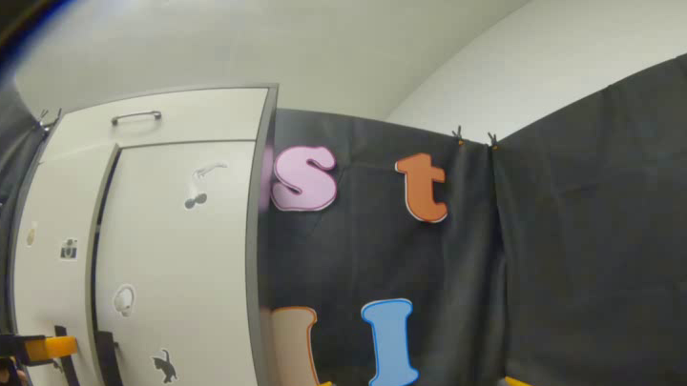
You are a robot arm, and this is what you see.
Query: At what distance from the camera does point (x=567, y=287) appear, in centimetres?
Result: Roughly 64.1 centimetres.
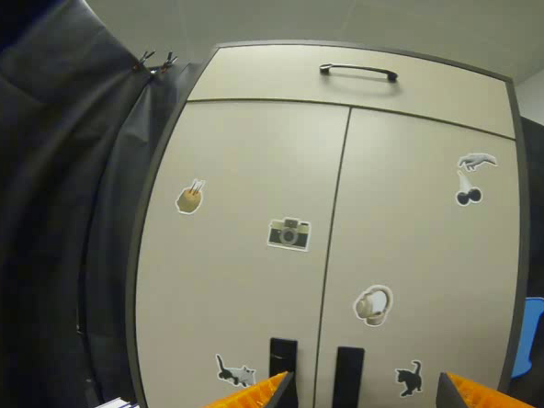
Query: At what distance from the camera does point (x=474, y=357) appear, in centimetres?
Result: Roughly 24.1 centimetres.
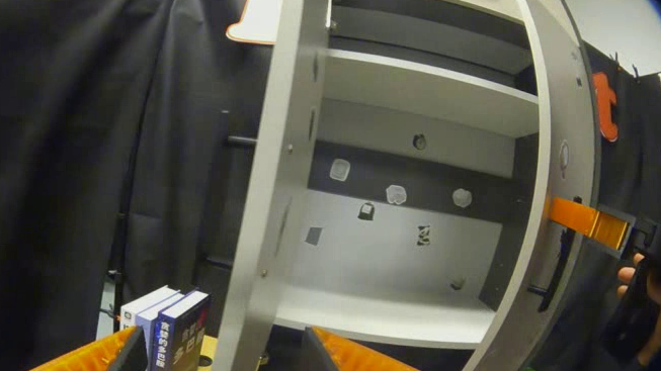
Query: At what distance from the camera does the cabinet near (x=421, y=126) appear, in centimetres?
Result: Roughly 69.9 centimetres.
